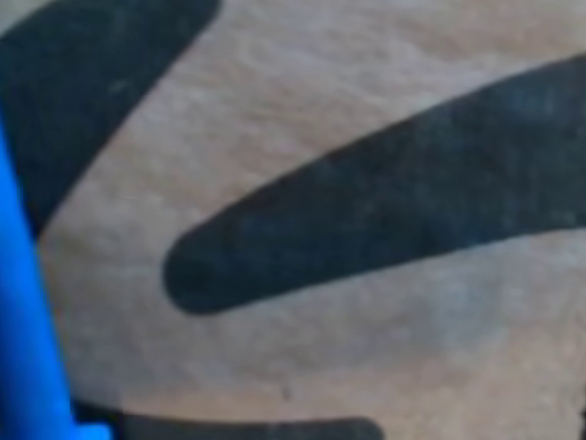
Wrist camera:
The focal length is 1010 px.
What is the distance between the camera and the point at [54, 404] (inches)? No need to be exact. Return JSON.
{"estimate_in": 4}
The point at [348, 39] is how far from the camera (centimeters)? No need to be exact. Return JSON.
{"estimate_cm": 10}
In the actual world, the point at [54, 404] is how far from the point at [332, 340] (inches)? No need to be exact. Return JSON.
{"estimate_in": 1}
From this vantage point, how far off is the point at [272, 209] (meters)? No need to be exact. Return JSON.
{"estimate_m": 0.10}
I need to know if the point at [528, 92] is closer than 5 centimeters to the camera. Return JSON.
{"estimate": false}
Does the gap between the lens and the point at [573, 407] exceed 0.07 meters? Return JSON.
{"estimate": true}
